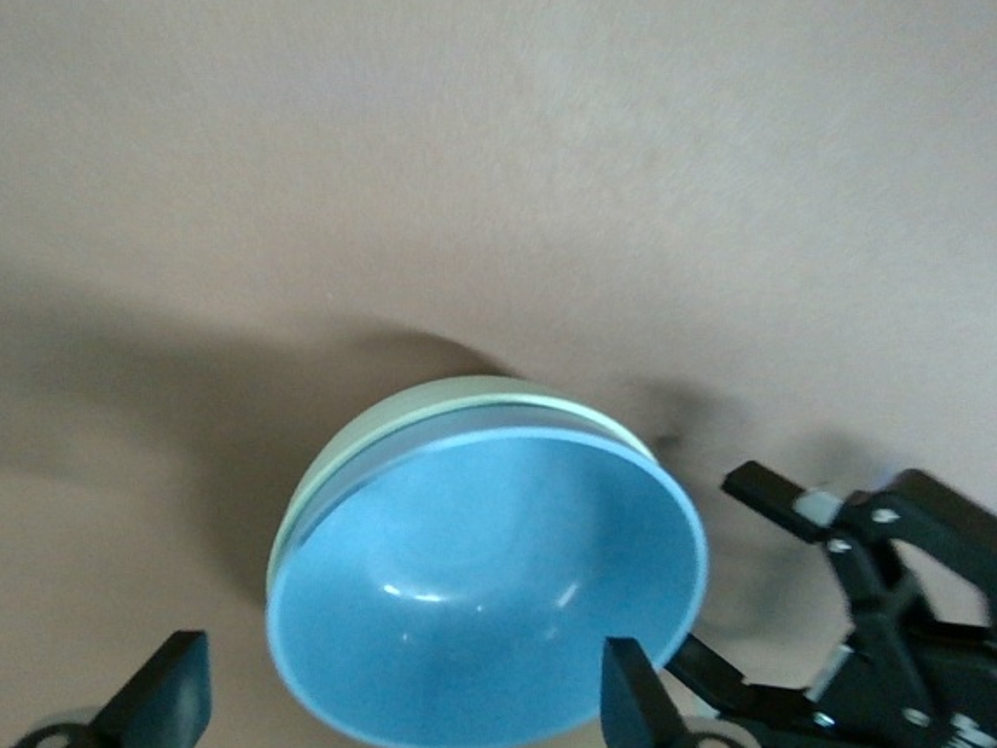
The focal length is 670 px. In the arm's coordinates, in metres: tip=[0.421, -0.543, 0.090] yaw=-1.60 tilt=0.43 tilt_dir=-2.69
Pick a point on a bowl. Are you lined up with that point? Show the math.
Bowl: pixel (483, 528)
Where the gripper would land: (369, 496)
Gap right in the picture ≈ 0.042 m
Gap up in the picture ≈ -0.022 m
Picture right, in the arm's axes = (cos(yaw), sin(yaw)) = (cos(-1.60), sin(-1.60)) = (-0.029, -1.000)
Picture up, in the arm's axes = (-sin(yaw), cos(yaw)) = (1.000, -0.029)
Move = gap right × picture right + gap up × picture up = 0.042 × (-0.029, -1.000) + (-0.022) × (1.000, -0.029) = (-0.023, -0.041) m
Goal = tip + move = (0.421, -0.543) + (-0.023, -0.041) = (0.398, -0.584) m
Distance to move = √((-0.023)² + (-0.041)²) = 0.047 m
Lined up (within 0.02 m)? 0.047 ≥ 0.02, so no
